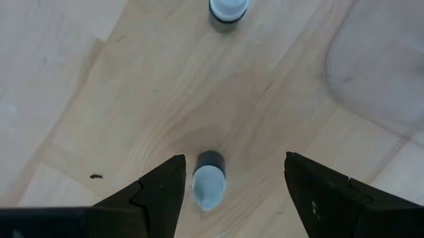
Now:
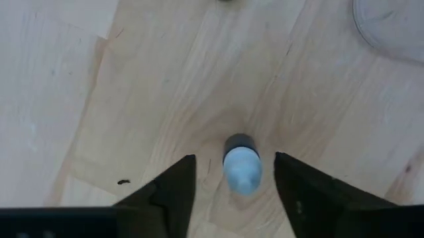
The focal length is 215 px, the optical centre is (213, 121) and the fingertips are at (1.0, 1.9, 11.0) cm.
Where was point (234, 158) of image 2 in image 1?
[203, 174]
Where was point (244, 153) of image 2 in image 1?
[212, 171]
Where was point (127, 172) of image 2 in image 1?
[101, 168]
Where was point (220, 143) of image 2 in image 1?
[194, 156]
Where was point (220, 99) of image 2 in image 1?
[201, 116]
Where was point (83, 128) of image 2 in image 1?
[66, 118]
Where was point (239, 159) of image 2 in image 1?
[207, 176]
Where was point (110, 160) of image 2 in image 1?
[87, 153]
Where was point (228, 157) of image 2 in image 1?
[198, 172]
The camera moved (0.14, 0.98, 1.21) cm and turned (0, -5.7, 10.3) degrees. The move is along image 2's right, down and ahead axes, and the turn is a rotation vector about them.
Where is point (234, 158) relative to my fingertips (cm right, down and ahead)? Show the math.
Same point in image 1: (203, 174)
Lens distortion: small
Corrected for the turn = (203, 174) rotated by (0, 5.7, -10.3) degrees = (234, 173)
Parallax in y = 173 - 158 = 15 px
Pixels from centre = 173 - 121 = 52 px
Depth = (focal length * move down - pixels from centre * move ahead) / parallax = (215 * 0.98 - 52 * 1.21) / 15 = (210.7 - 62.92) / 15 = 147.78 / 15 = 9.9 cm
Right of the camera = (x - centre x) * depth / focal length = (234 - 213) * 9.9 / 215 = 1.0 cm
Down from the camera = (y - centre y) * depth / focal length = (158 - 121) * 9.9 / 215 = 1.7 cm
Offset = (right, down, depth) - fingertips = (1.0, 1.7, 9.9) - (1.0, 1.9, 11.0) = (0.0, -0.2, -1.1) cm
Is that point where the fingertips would close? yes
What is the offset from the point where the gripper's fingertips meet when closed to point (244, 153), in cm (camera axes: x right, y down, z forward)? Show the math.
Same point in image 1: (212, 171)
Lens distortion: small
Corrected for the turn = (212, 171) rotated by (0, 5.7, -10.3) degrees = (242, 169)
Parallax in y = 169 - 153 = 16 px
Pixels from centre = 169 - 121 = 48 px
Depth = (focal length * move down - pixels from centre * move ahead) / parallax = (215 * 0.98 - 48 * 1.21) / 16 = (210.7 - 58.08) / 16 = 152.62 / 16 = 9.5 cm
Right of the camera = (x - centre x) * depth / focal length = (244 - 213) * 9.5 / 215 = 1.4 cm
Down from the camera = (y - centre y) * depth / focal length = (153 - 121) * 9.5 / 215 = 1.4 cm
Offset = (right, down, depth) - fingertips = (1.4, 1.4, 9.5) - (1.0, 1.9, 11.0) = (0.4, -0.5, -1.5) cm
Is that point where the fingertips would close? yes
